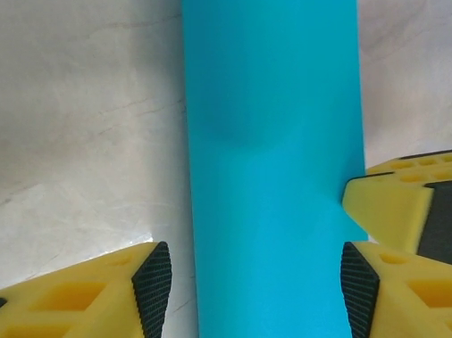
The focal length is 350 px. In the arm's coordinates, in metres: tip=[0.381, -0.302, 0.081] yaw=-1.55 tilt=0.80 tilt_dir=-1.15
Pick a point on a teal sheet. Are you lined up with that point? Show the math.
Teal sheet: at (270, 12)
Where the gripper would land if it went straight down: (149, 200)
Offset right in the picture: about 0.035 m
Offset up in the picture: about 0.070 m
Picture right, in the arm's axes = (cos(yaw), sin(yaw)) = (cos(-1.55), sin(-1.55)) = (0.021, -1.000)
Picture up, in the arm's axes = (-sin(yaw), cos(yaw)) = (1.000, 0.021)
Move = offset right * picture right + offset up * picture up = 0.035 * (0.021, -1.000) + 0.070 * (1.000, 0.021) = (0.071, -0.034) m
New position = tip + move = (0.381, -0.302) + (0.071, -0.034) = (0.452, -0.336) m
Length of the move = sqrt(0.071^2 + (-0.034)^2) = 0.079 m
Lined up (within 0.02 m)? 0.079 >= 0.02, so no
